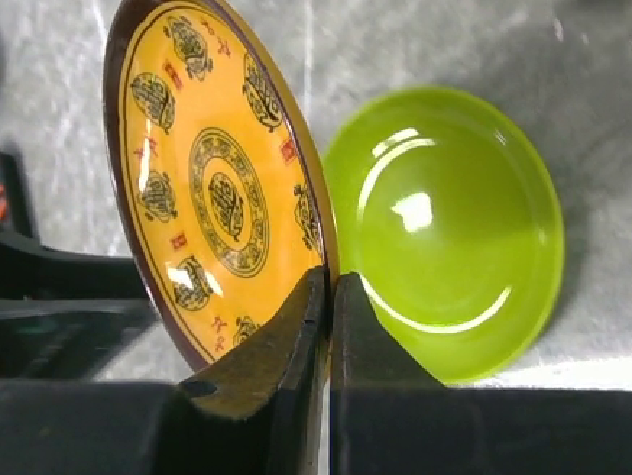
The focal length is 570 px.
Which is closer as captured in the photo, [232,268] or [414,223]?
[232,268]

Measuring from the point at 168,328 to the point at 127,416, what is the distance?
22.3 centimetres

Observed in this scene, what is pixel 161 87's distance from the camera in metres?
0.214

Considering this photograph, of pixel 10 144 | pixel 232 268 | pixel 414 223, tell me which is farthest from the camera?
pixel 10 144

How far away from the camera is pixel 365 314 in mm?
110

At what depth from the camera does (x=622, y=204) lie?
23.3 centimetres

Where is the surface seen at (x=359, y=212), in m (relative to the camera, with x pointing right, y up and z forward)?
(0.025, 0.014, 0.320)

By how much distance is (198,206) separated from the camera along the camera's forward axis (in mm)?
224

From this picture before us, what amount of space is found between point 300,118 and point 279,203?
0.042 m

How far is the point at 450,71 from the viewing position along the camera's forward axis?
0.282 metres

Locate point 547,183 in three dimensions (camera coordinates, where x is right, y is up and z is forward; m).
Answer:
(0.100, 0.023, 0.238)

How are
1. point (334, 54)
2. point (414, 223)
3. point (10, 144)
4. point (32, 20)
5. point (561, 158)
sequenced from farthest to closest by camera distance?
point (10, 144) > point (32, 20) > point (334, 54) > point (414, 223) > point (561, 158)

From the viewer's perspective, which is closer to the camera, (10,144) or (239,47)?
(239,47)

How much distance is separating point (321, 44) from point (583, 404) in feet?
1.090

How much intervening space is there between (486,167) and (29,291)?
0.266 meters

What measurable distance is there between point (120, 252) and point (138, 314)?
0.267 metres

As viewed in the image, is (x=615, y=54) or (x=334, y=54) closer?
(x=615, y=54)

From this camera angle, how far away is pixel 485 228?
27.0 centimetres

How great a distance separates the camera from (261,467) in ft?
0.173

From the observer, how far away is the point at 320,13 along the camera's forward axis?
1.106 ft

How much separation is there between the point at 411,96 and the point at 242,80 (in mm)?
134

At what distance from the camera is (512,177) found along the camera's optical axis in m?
0.253

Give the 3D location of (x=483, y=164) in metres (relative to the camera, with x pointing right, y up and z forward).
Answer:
(0.080, 0.035, 0.264)
